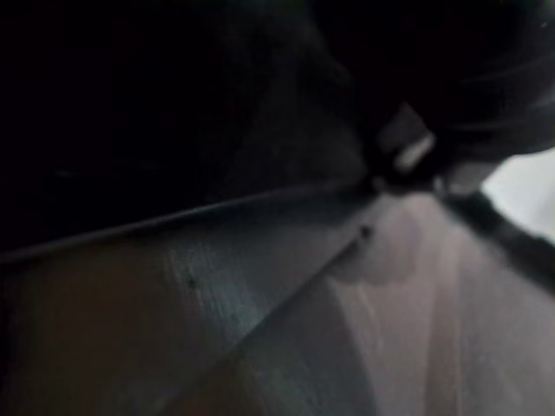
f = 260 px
1. I'm trying to figure out if the spot at pixel [215, 211] or the spot at pixel [481, 334] is closer to the camera. Which? Use a full sentence.
In the depth comparison of the spot at pixel [215, 211] and the spot at pixel [481, 334], the closer one is the spot at pixel [215, 211].
2. I'm trying to figure out if the spot at pixel [177, 262] or the spot at pixel [400, 198] is closer to the camera. Which? Use a full sentence.
In the depth comparison of the spot at pixel [177, 262] and the spot at pixel [400, 198], the closer one is the spot at pixel [177, 262].
3. I'm trying to figure out if the spot at pixel [440, 186] or the spot at pixel [158, 252] is closer to the camera. Which? Use a full sentence.
In the depth comparison of the spot at pixel [440, 186] and the spot at pixel [158, 252], the closer one is the spot at pixel [158, 252].
